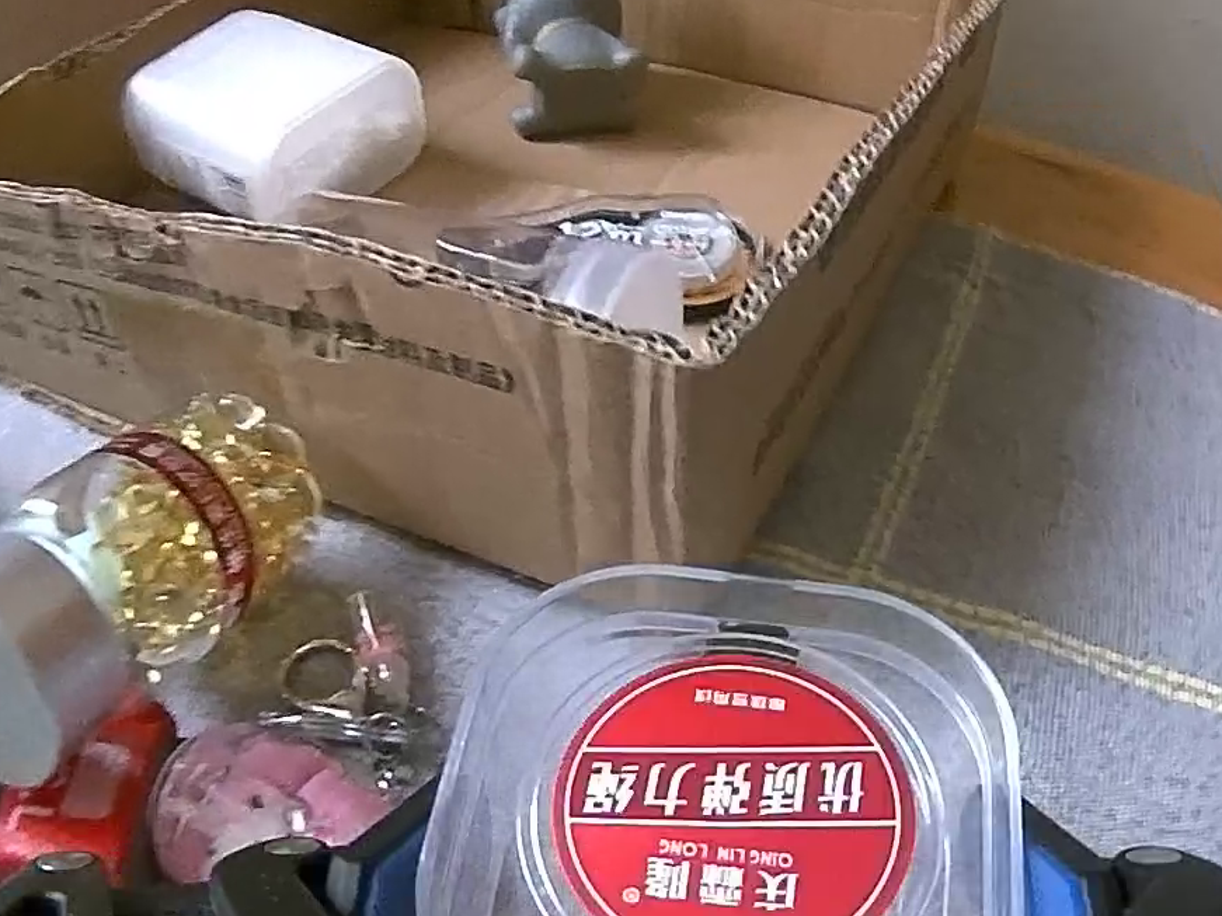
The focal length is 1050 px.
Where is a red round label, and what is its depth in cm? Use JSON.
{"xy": [735, 831], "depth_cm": 11.1}
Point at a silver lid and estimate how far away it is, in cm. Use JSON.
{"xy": [21, 652], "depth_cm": 13.1}
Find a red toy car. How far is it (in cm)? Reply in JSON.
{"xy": [48, 808], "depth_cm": 15.3}
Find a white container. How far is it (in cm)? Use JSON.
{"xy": [271, 105], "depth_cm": 26.0}
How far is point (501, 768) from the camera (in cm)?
11.8
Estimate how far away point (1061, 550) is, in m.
0.246
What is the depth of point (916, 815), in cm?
11.6
